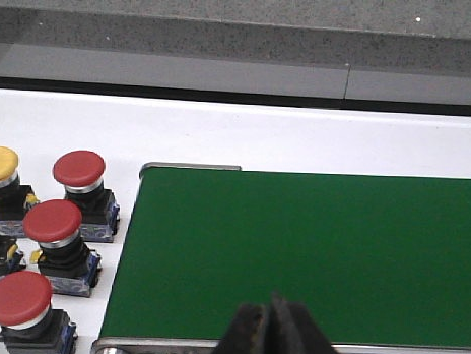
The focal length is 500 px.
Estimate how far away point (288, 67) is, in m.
0.535
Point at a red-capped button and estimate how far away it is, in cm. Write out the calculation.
Location: (77, 168)
Edges: (53, 168), (104, 168)
Size in the image = 104 − 53 = 51 px
Physical size ≈ 3.7 cm
Distance from the camera = focal length × physical size / size in the image = 500 × 3.7 / 51 = 36.3 cm
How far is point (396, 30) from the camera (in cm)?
50.0
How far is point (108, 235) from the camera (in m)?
0.417
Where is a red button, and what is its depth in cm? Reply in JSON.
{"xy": [18, 297], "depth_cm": 29.9}
